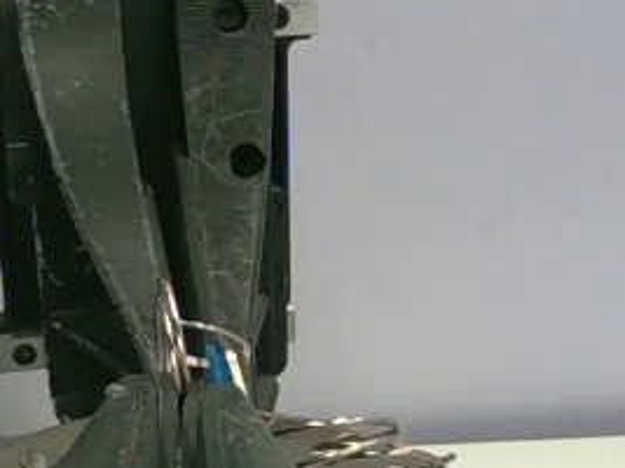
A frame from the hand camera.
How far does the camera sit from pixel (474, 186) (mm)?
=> Around 770 mm.
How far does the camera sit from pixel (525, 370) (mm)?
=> Around 849 mm.
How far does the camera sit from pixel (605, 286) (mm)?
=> Around 823 mm.
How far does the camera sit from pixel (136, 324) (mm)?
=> Around 192 mm.
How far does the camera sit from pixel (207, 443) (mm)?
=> Around 115 mm.
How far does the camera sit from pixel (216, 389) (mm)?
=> Around 135 mm.
